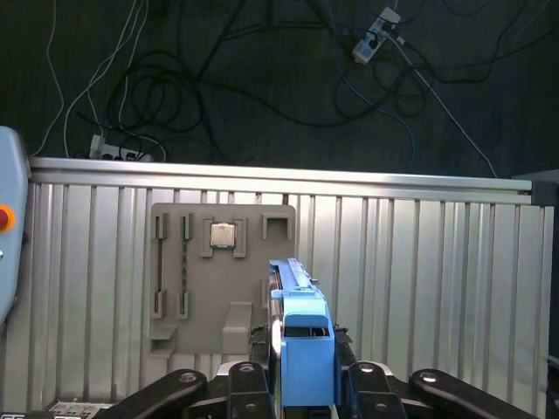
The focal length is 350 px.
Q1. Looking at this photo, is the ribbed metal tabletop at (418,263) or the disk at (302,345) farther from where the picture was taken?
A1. the ribbed metal tabletop

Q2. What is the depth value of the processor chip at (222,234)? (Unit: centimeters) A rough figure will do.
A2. 48 centimeters

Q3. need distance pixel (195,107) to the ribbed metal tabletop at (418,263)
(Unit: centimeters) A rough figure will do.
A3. 106 centimeters

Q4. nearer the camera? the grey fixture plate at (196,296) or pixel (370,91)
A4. the grey fixture plate at (196,296)

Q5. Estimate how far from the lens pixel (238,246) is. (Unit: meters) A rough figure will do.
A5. 0.49 meters

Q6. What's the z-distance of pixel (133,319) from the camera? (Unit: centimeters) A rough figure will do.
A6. 50 centimeters

